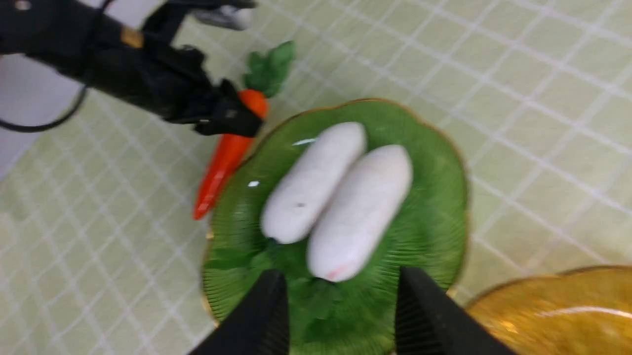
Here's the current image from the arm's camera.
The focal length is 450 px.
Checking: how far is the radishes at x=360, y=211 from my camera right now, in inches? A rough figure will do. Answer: 14 inches, roughly.
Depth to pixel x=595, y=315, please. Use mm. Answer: It's 302 millimeters away.
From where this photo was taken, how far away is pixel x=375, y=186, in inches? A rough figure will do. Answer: Maybe 14 inches.
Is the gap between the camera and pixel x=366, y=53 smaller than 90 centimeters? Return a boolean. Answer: True
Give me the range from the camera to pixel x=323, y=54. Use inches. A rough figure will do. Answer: Pixel x=323, y=54 sits about 21 inches away.
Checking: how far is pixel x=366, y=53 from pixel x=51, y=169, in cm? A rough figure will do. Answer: Roughly 51 centimeters in a straight line.
